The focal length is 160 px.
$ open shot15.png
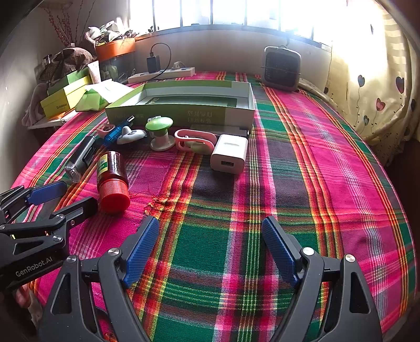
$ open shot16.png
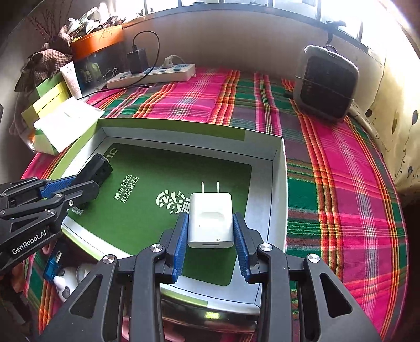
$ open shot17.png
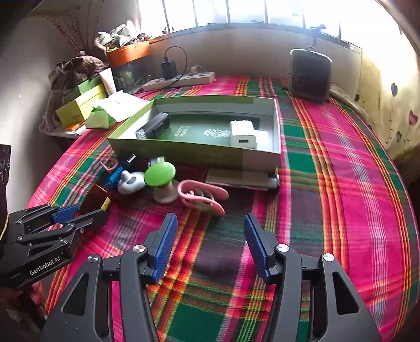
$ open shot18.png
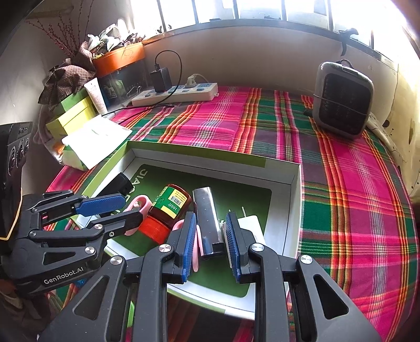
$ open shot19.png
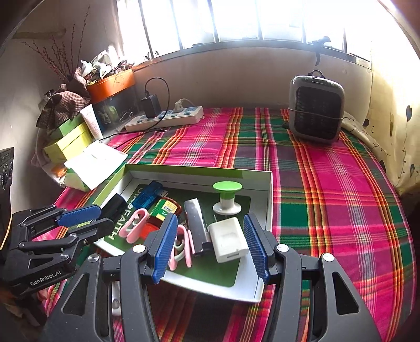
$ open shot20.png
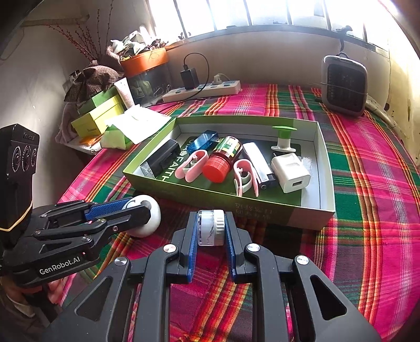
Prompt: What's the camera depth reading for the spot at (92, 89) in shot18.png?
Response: The camera is 390 mm from the spot at (92, 89) in shot18.png.

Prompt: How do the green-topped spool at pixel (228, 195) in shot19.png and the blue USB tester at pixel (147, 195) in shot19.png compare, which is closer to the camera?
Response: The green-topped spool, I think.

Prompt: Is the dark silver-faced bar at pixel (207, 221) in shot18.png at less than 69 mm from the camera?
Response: Nope

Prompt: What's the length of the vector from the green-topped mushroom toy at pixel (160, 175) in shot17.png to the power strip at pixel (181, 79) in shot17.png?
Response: Approximately 444 mm.

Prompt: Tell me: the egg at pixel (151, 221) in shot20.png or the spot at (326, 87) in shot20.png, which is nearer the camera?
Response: the egg at pixel (151, 221) in shot20.png

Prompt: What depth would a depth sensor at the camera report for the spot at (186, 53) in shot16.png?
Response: 412 mm.

